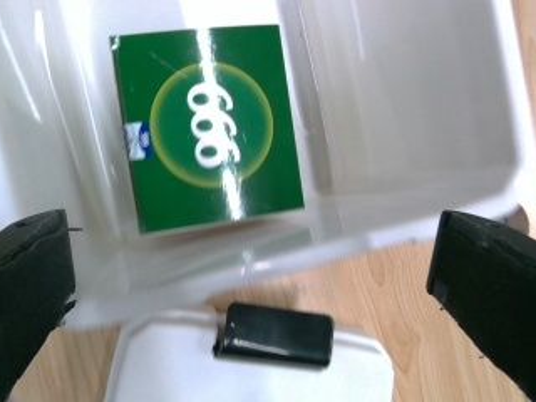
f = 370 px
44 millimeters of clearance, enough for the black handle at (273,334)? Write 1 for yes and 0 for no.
1
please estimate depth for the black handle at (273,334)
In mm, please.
That's 207 millimeters.
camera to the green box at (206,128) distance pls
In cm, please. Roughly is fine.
16 centimeters from the camera.
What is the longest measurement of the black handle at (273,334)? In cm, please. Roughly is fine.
It measures roughly 6 centimeters.
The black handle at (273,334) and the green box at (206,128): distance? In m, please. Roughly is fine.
They're about 0.12 meters apart.
